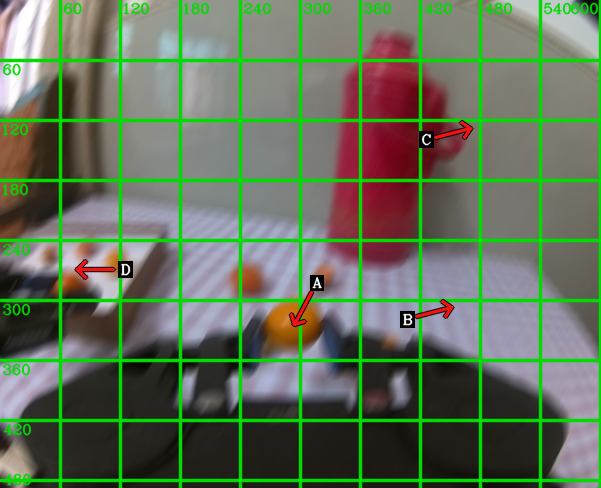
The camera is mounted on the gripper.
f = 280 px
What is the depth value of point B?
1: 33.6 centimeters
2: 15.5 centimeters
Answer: 1
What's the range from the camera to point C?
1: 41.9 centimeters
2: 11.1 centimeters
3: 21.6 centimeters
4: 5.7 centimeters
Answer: 1
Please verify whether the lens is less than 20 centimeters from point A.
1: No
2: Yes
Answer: 2
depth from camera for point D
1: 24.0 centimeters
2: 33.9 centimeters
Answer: 2
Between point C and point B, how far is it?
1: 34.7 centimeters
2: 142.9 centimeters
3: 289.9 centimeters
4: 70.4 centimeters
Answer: 1
